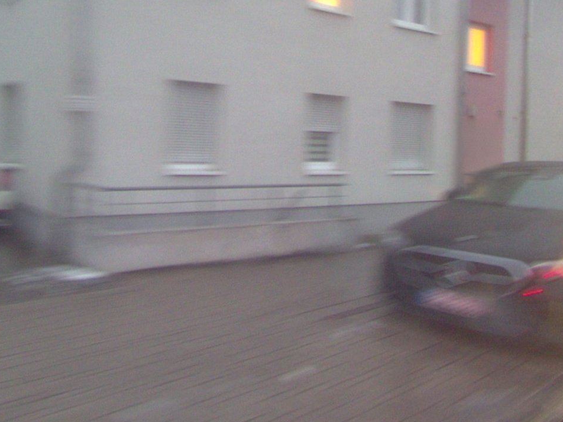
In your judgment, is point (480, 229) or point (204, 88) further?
point (204, 88)

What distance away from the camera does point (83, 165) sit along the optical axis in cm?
731

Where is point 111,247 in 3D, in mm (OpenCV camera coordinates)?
(-1938, 412, 6551)

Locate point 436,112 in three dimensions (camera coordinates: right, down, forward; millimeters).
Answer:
(3072, -1930, 12366)

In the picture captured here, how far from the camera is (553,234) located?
5123 mm

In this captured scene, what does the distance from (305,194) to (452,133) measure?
17.3 ft

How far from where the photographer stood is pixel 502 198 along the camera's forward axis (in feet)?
24.2

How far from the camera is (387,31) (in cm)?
1115

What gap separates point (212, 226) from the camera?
744 cm

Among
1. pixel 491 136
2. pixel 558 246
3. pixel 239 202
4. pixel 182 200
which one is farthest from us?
pixel 491 136

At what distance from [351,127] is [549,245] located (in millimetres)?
6205

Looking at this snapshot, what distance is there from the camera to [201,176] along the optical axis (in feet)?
28.7

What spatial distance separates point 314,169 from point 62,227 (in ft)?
15.1

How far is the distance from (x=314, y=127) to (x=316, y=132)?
207 millimetres

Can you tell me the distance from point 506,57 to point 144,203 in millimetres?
10383

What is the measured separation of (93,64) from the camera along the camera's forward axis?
7.44 metres

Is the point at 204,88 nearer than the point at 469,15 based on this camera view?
Yes

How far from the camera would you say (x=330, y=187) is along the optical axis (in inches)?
415

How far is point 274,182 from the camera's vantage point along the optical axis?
8.18 meters

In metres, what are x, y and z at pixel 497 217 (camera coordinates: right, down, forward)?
(1.84, 0.03, 5.49)

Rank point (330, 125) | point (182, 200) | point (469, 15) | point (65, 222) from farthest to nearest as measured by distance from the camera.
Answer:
point (469, 15) > point (330, 125) > point (182, 200) > point (65, 222)

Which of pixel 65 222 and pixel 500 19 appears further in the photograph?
pixel 500 19

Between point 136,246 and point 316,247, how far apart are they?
9.35 feet
